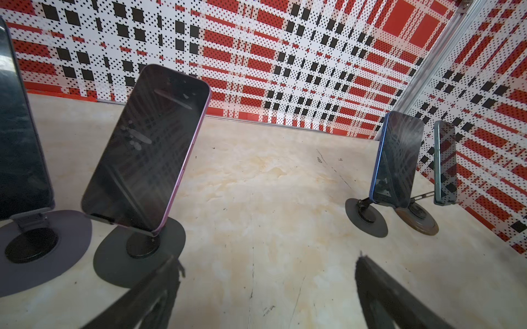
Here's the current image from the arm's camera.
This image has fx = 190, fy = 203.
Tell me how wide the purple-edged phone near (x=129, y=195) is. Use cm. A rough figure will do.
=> 7
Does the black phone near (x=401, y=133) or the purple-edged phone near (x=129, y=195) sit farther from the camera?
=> black phone
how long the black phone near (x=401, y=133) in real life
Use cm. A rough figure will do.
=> 15
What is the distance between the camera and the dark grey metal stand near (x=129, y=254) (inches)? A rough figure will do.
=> 8
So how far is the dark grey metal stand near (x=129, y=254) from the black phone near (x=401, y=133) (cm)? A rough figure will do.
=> 41
